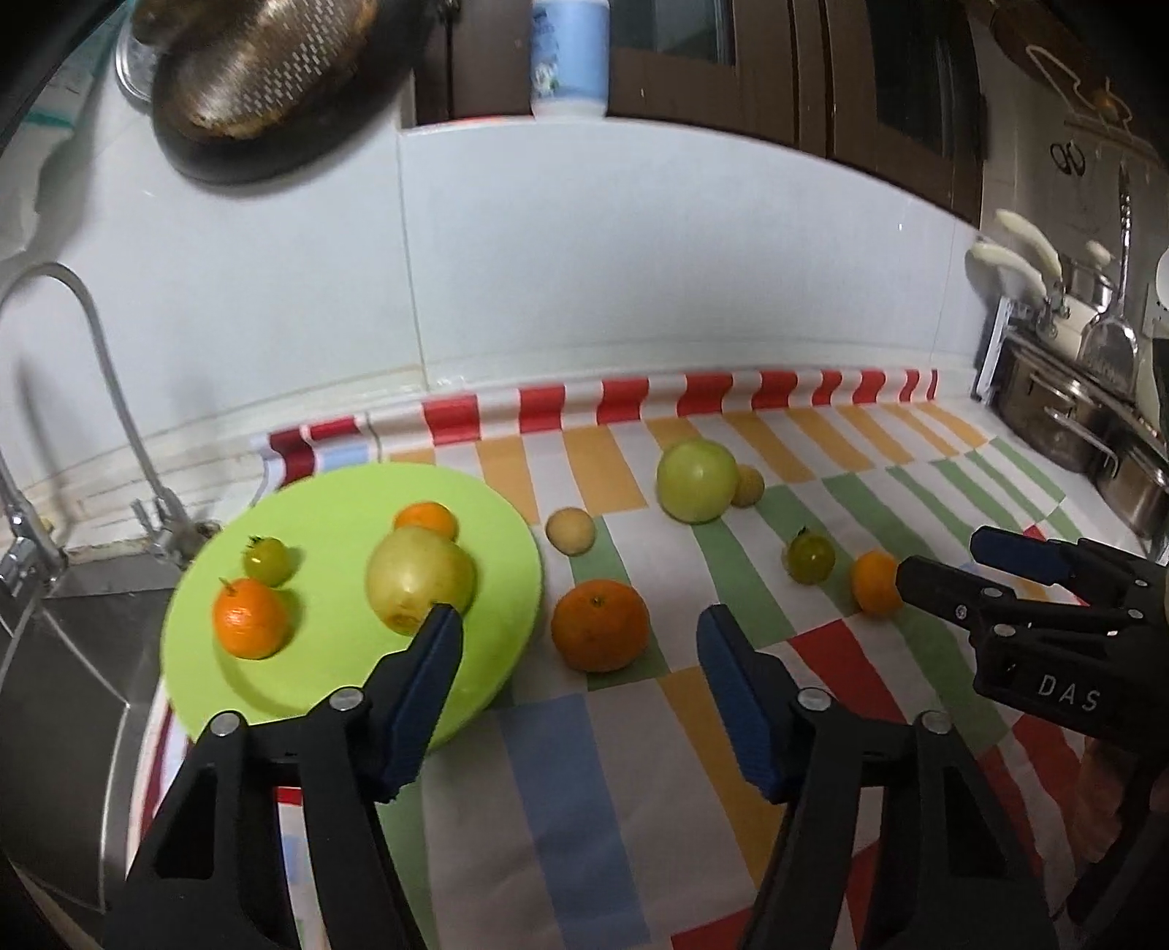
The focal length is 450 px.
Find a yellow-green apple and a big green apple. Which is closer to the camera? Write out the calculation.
Yellow-green apple: pixel (418, 576), depth ≈ 17.3 cm
Big green apple: pixel (695, 479), depth ≈ 24.2 cm
Compare the depths: 17.3 < 24.2
Answer: yellow-green apple
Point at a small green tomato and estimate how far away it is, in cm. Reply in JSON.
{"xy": [267, 560], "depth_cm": 20.0}
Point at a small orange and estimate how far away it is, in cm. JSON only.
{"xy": [874, 580], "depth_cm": 18.9}
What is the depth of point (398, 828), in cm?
12.3
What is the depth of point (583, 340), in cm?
33.9
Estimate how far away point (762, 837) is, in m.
0.119
